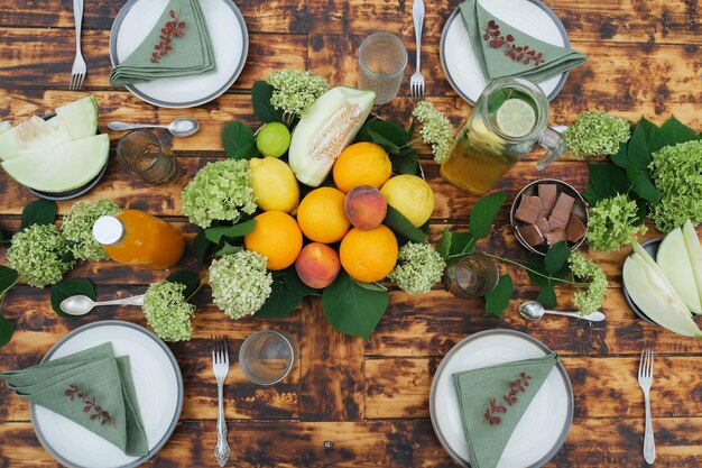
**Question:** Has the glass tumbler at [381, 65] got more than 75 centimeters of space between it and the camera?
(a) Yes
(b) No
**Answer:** a

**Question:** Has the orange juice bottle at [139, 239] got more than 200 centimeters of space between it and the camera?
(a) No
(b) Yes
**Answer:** a

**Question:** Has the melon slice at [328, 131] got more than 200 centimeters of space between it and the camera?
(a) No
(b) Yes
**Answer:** a

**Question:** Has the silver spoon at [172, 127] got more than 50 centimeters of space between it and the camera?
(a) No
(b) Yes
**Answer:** b

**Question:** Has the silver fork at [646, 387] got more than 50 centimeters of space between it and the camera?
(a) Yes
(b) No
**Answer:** a

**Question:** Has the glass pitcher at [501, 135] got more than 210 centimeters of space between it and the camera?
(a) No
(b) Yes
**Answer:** a

